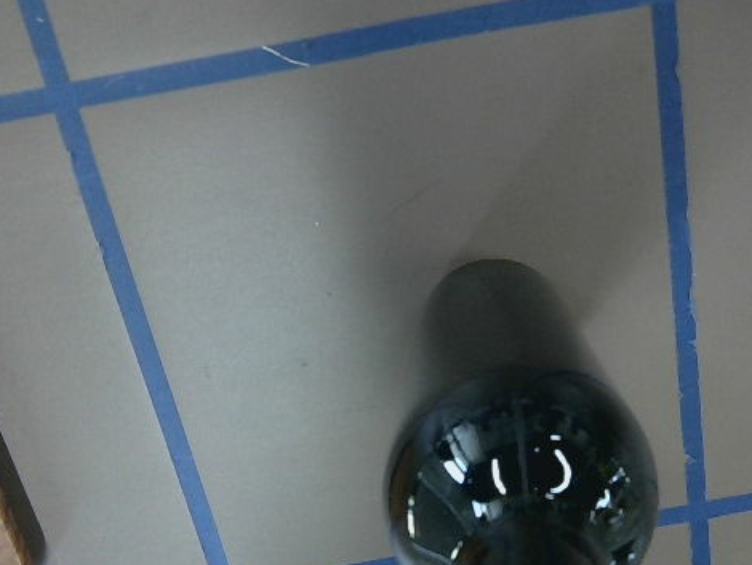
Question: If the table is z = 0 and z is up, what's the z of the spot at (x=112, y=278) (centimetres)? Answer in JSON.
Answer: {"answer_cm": 0.0}

